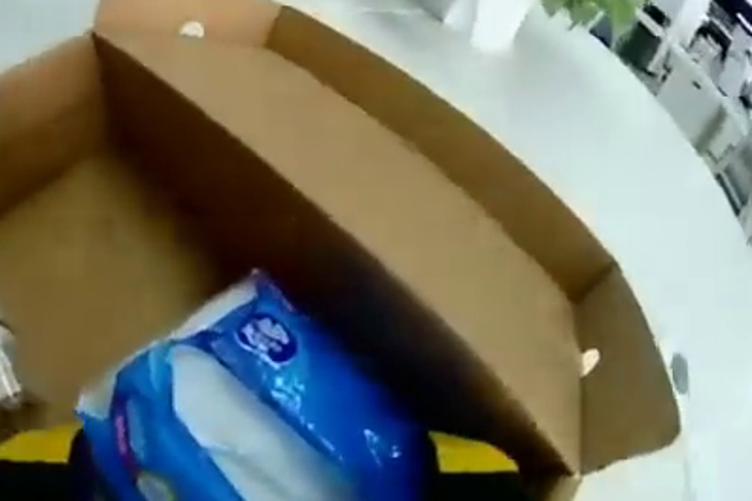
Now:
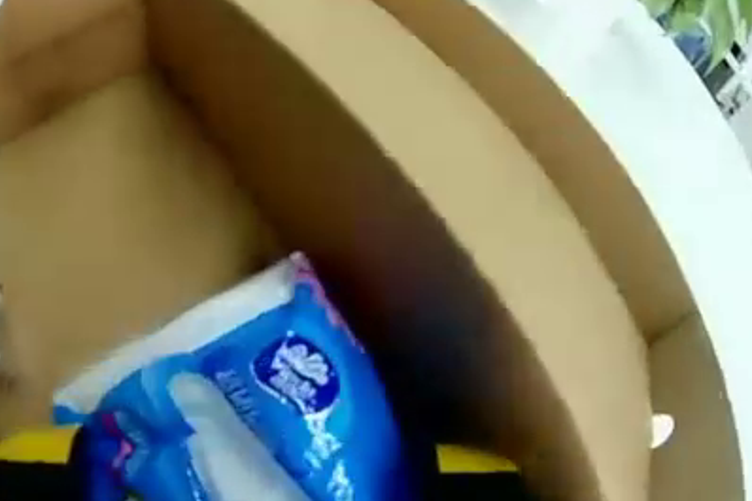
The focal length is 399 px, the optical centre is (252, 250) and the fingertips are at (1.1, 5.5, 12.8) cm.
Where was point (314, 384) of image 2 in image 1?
[280, 343]
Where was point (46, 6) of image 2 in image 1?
[27, 98]
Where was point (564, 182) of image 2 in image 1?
[476, 190]
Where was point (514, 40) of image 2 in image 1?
[417, 81]
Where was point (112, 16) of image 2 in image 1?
[80, 101]
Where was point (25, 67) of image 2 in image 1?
[12, 148]
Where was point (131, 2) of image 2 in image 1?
[94, 90]
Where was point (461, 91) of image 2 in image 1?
[377, 129]
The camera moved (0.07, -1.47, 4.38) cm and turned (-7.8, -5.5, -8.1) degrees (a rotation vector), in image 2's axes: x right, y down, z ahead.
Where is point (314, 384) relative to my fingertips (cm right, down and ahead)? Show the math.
In image 1: (280, 343)
Lens distortion: small
With the camera's turn undone = (280, 343) rotated by (7.8, 5.5, 8.1) degrees = (308, 294)
Disparity in y = 294 - 384 = -90 px
Pixels from centre = 294 - 250 = 44 px
Depth = (focal length * move down - pixels from centre * move ahead) / disparity = (399 * (-1.47) - 44 * 4.38) / (-90) = (-586.53 - 192.72) / (-90) = -779.25 / (-90) = 8.7 cm
Right of the camera: about 1.4 cm
Down from the camera: about 3.1 cm
From the fingertips = (right, down, depth) - fingertips = (1.4, 3.1, 8.7) - (1.1, 5.5, 12.8) = (0.3, -2.4, -4.1) cm
Between the fingers? no
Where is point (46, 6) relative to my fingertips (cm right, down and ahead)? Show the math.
In image 1: (27, 98)
Lens distortion: too large to triangulate
Estimated depth: about 13.5 cm
Right of the camera: about -9.1 cm
Down from the camera: about -10.8 cm
From the fingertips = (right, down, depth) - fingertips = (-9.1, -10.8, 13.5) - (1.1, 5.5, 12.8) = (-10.2, -16.3, 0.7) cm
Between the fingers? no
